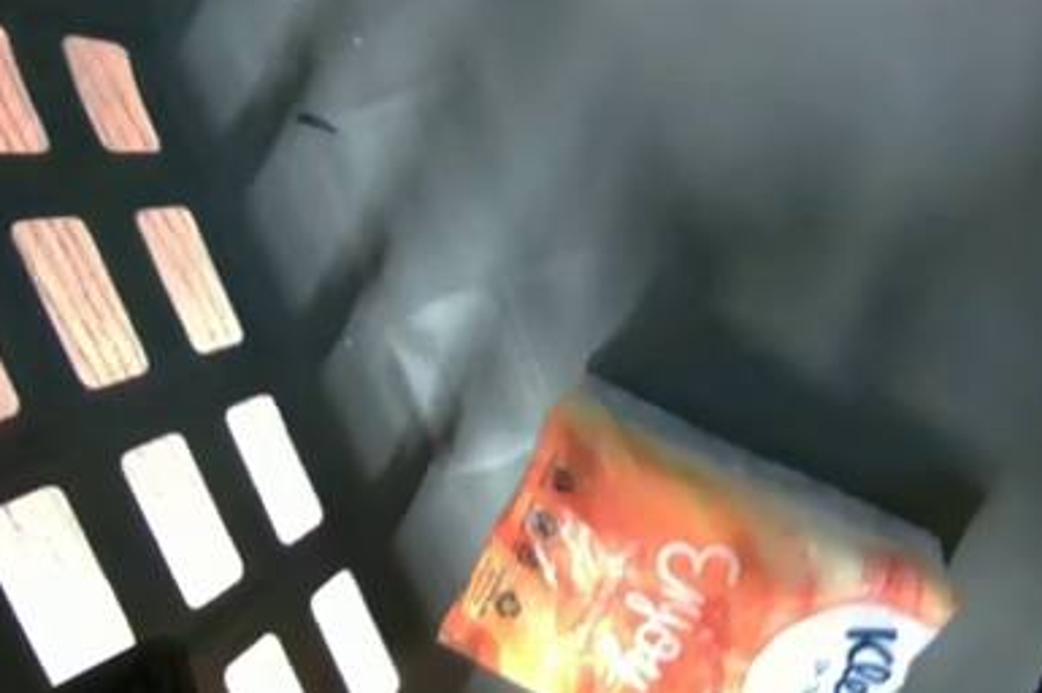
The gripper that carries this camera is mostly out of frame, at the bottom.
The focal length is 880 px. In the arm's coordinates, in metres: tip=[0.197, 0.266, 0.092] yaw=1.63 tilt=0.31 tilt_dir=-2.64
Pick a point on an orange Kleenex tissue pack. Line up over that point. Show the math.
Orange Kleenex tissue pack: at (699, 605)
Going straight down, the gripper lands at: (640, 535)
Offset right in the image: about 0.010 m
Offset up in the image: about -0.012 m
Image right, in the arm's axes = (cos(yaw), sin(yaw)) = (cos(1.63), sin(1.63)) = (-0.059, 0.998)
Image up, in the arm's axes = (-sin(yaw), cos(yaw)) = (-0.998, -0.059)
Move = offset right * image right + offset up * image up = 0.010 * (-0.059, 0.998) + (-0.012) * (-0.998, -0.059) = (0.011, 0.011) m
Target = tip + move = (0.197, 0.266) + (0.011, 0.011) = (0.208, 0.277) m
Distance to move = sqrt(0.011^2 + 0.011^2) = 0.016 m
Lined up already (within 0.02 m)? 0.016 < 0.02, so yes
